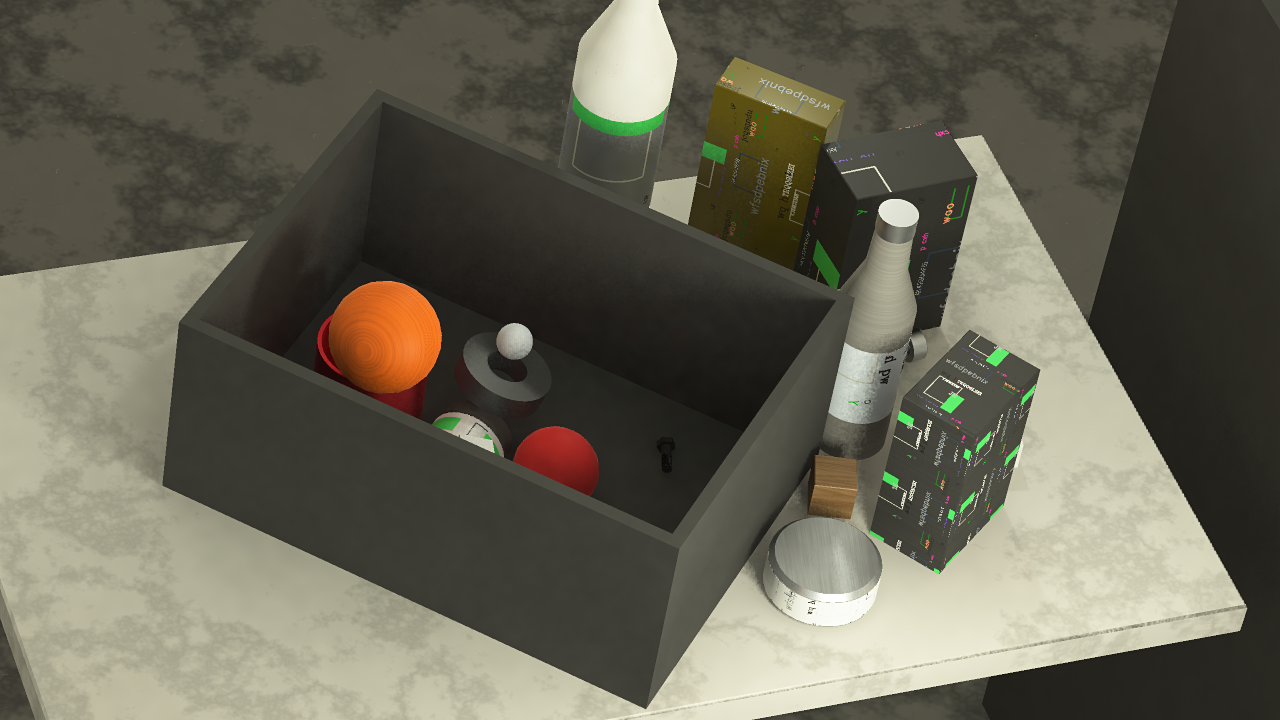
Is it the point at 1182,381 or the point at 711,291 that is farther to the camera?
the point at 1182,381

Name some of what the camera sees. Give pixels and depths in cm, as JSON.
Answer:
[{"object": "bolt", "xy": [665, 452], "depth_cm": 381.9}]

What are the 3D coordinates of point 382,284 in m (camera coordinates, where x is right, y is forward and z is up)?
(-0.186, 3.678, 0.055)

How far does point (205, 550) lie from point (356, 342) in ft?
0.63

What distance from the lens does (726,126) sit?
3894 millimetres

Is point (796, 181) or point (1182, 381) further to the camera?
point (1182, 381)

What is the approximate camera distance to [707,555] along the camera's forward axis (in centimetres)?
362.9

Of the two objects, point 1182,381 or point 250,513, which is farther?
point 1182,381

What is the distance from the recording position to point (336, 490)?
365.8cm

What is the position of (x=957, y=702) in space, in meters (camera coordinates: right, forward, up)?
(0.295, 4.728, -0.319)

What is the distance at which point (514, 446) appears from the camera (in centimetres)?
381.5

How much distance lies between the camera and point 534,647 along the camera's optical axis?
3.67 m

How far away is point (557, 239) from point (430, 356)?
194 mm

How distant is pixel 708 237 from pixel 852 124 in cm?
153.7

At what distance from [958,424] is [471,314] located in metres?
0.43

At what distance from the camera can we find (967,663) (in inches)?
147.12

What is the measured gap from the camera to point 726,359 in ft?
12.53

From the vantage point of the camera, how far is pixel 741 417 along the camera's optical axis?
3851 mm
